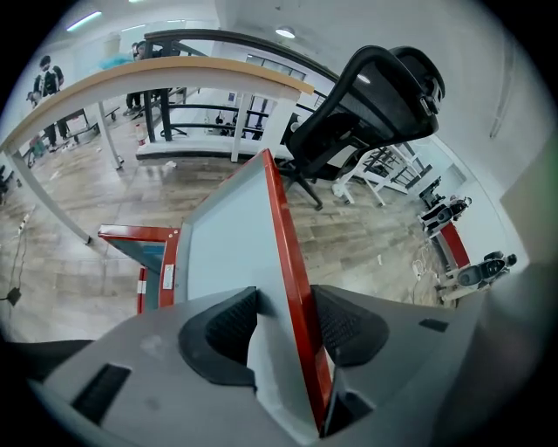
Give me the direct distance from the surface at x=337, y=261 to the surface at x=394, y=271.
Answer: 86.1 cm
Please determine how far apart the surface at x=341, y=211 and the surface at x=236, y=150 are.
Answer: 116.7 cm
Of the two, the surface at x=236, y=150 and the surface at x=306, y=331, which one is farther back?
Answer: the surface at x=236, y=150
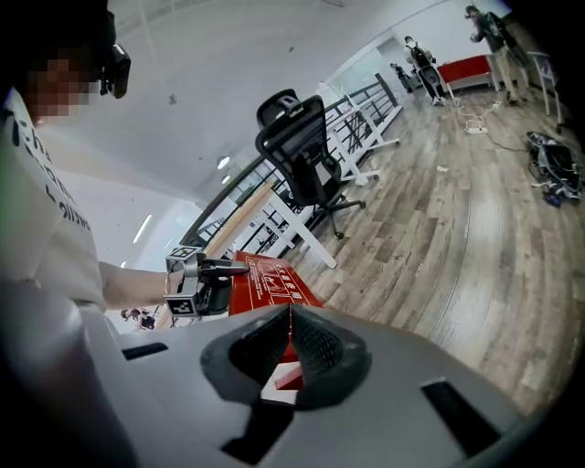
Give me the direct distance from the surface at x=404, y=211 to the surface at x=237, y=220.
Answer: 114.5 cm
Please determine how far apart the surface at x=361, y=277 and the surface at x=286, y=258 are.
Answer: 93.8 cm
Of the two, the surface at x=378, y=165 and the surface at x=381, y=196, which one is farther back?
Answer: the surface at x=378, y=165
